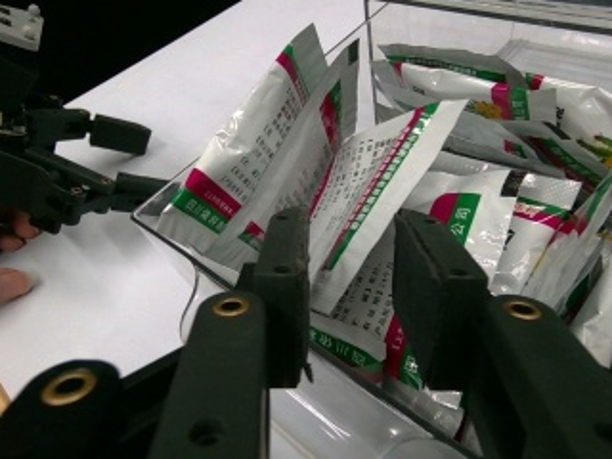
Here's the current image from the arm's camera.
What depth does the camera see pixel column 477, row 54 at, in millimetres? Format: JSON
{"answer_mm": 163}
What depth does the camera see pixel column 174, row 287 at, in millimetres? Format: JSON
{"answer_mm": 238}
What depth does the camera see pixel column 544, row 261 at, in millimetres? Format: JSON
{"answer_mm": 107}
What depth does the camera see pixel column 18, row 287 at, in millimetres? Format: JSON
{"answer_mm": 247}
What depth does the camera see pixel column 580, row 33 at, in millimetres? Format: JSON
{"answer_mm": 137}
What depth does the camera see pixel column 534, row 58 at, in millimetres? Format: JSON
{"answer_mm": 155}
